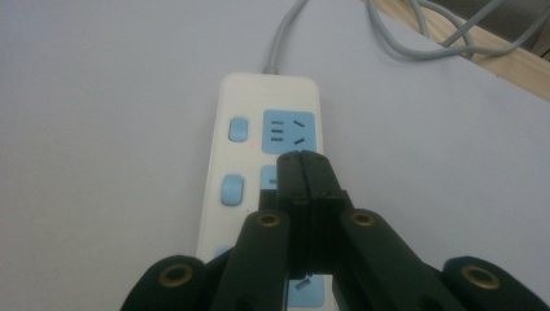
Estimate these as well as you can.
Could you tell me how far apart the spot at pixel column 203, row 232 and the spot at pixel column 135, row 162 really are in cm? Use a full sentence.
The vector from the spot at pixel column 203, row 232 to the spot at pixel column 135, row 162 has a length of 8.4 centimetres.
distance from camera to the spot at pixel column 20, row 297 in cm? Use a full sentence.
Along the camera's viewing axis, the spot at pixel column 20, row 297 is 15.5 centimetres out.
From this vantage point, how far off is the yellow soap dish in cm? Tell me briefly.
This photo doesn't show any yellow soap dish.
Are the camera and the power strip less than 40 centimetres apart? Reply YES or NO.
YES
